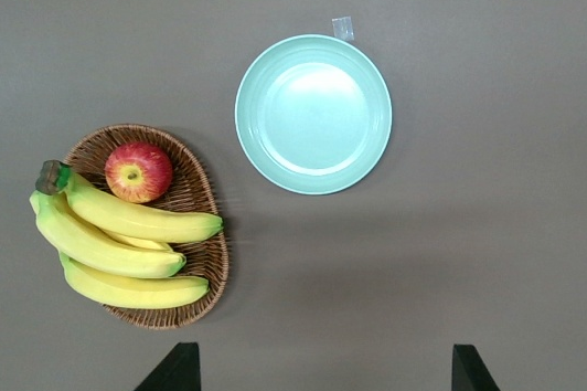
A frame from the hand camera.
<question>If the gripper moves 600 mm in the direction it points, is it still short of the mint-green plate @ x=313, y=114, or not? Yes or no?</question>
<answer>No.</answer>
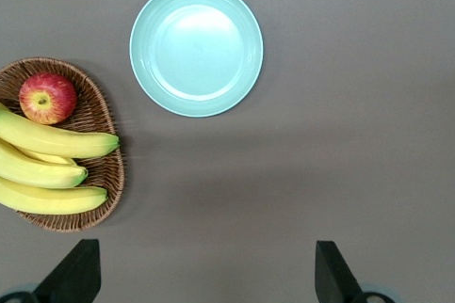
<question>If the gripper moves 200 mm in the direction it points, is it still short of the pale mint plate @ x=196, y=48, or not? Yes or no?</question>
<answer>Yes.</answer>
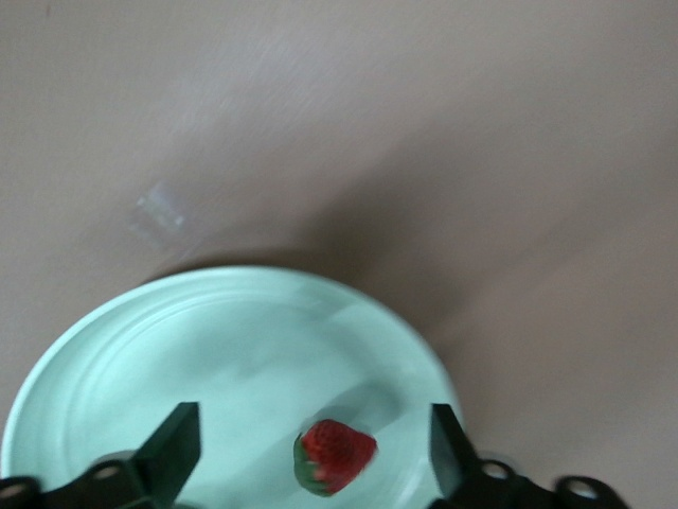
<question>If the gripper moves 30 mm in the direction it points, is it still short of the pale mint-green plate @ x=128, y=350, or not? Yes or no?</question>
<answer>No.</answer>
